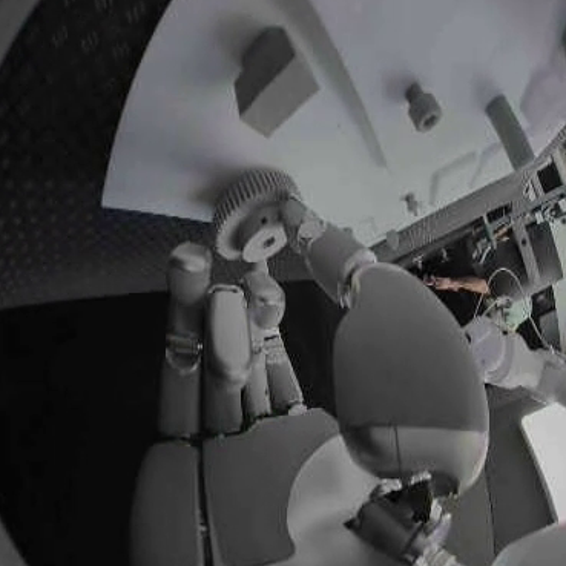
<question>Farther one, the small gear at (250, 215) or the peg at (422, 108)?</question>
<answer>The small gear</answer>
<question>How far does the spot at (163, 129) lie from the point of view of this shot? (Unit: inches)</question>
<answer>2.7 in</answer>
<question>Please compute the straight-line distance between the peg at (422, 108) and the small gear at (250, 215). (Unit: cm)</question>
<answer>9.9 cm</answer>
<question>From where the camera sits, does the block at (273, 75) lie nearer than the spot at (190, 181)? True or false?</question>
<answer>True</answer>
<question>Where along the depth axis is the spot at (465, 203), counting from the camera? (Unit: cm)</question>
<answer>30.0 cm</answer>
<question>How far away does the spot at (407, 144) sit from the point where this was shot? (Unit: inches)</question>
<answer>4.0 in</answer>
